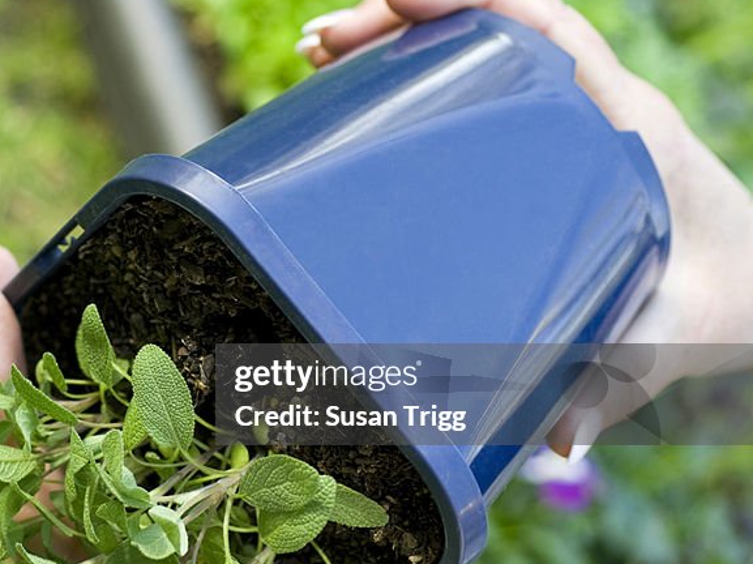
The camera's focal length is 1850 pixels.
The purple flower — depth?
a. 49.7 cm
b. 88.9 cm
b
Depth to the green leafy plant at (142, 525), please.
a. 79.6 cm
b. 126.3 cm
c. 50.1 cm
c
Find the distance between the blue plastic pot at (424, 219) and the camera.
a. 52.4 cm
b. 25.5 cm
a
